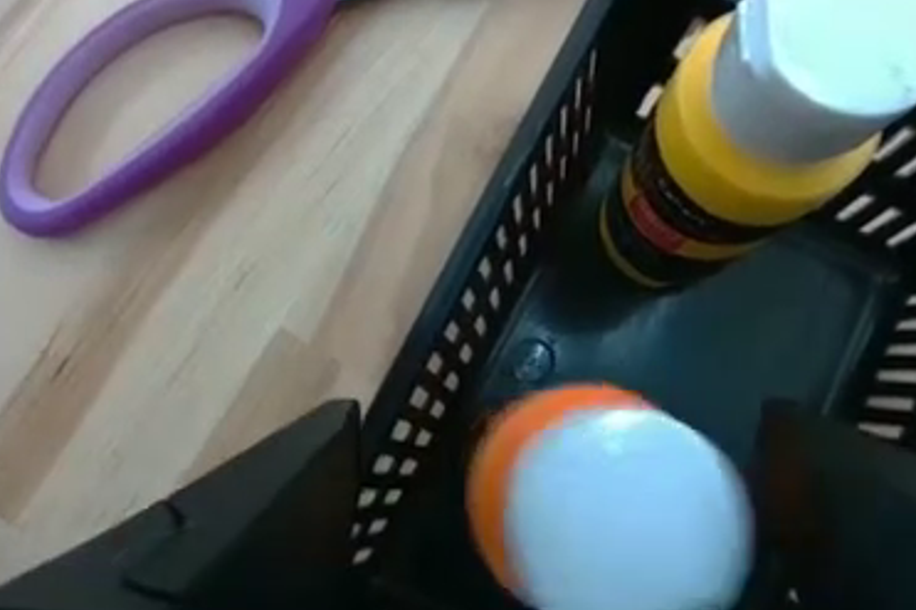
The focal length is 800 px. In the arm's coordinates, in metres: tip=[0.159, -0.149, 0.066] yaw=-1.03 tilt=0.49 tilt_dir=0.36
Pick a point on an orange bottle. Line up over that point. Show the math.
Orange bottle: pixel (608, 517)
Where the gripper would land: (564, 428)
Gap right in the image ≈ 0.001 m
Gap up in the image ≈ -0.009 m
Image right, in the arm's axes = (cos(yaw), sin(yaw)) = (cos(-1.03), sin(-1.03)) = (0.515, -0.857)
Image up, in the arm's axes = (-sin(yaw), cos(yaw)) = (0.857, 0.515)
Move = gap right * image right + gap up * image up = 0.001 * (0.515, -0.857) + (-0.009) * (0.857, 0.515) = (-0.007, -0.005) m
Target = tip + move = (0.159, -0.149) + (-0.007, -0.005) = (0.152, -0.154) m
Length of the move = sqrt((-0.007)^2 + (-0.005)^2) = 0.009 m
Lined up before moving (within 0.02 m)? 0.009 < 0.02, so yes
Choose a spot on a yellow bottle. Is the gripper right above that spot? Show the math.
Yellow bottle: pixel (766, 109)
Where the gripper would land: (564, 428)
Gap right in the image ≈ 0.026 m
Gap up in the image ≈ 0.041 m
Image right, in the arm's axes = (cos(yaw), sin(yaw)) = (cos(-1.03), sin(-1.03)) = (0.515, -0.857)
Image up, in the arm's axes = (-sin(yaw), cos(yaw)) = (0.857, 0.515)
Move = gap right * image right + gap up * image up = 0.026 * (0.515, -0.857) + 0.041 * (0.857, 0.515) = (0.049, -0.001) m
Target = tip + move = (0.159, -0.149) + (0.049, -0.001) = (0.208, -0.150) m
Length of the move = sqrt(0.049^2 + (-0.001)^2) = 0.049 m
Lined up (within 0.02 m)? 0.049 >= 0.02, so no
